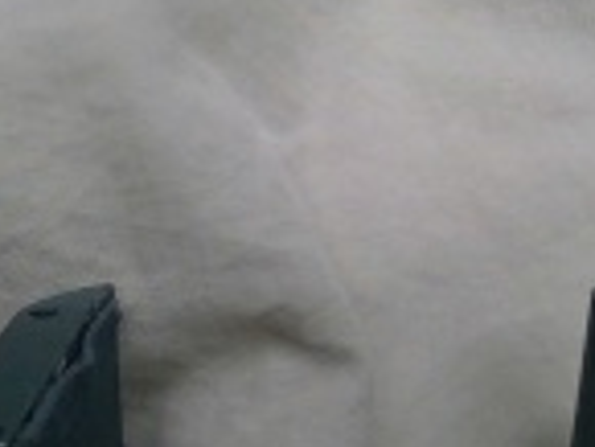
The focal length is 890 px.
the spot at pixel (551, 92) compared to the spot at pixel (264, 268), nearer ... The spot at pixel (264, 268)
the spot at pixel (137, 59) distance from lens ... 5 inches
the spot at pixel (588, 112) camera distance ... 6 inches
depth of the spot at pixel (137, 379) ... 4 inches
depth of the spot at pixel (203, 30) ... 6 inches
